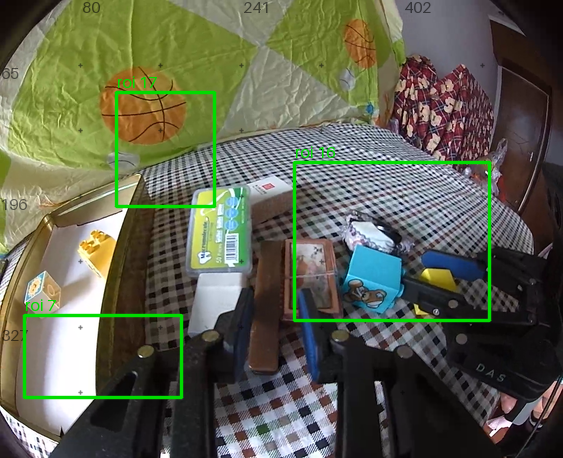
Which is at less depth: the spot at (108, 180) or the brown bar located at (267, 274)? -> The brown bar located at (267, 274), by the look of it.
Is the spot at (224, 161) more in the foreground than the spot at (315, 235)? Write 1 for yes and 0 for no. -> 0
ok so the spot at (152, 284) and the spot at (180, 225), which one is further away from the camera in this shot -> I think the spot at (180, 225).
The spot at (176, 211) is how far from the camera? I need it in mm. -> The spot at (176, 211) sits about 245 millimetres away.
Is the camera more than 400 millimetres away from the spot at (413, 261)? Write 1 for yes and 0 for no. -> 0
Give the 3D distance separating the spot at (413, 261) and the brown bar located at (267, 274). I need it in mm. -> They're about 140 millimetres apart.
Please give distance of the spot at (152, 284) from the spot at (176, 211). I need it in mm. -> Straight line: 109 millimetres.
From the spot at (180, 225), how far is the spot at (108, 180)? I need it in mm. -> roughly 270 millimetres
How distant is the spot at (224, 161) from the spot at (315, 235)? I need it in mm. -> Estimated: 225 millimetres.
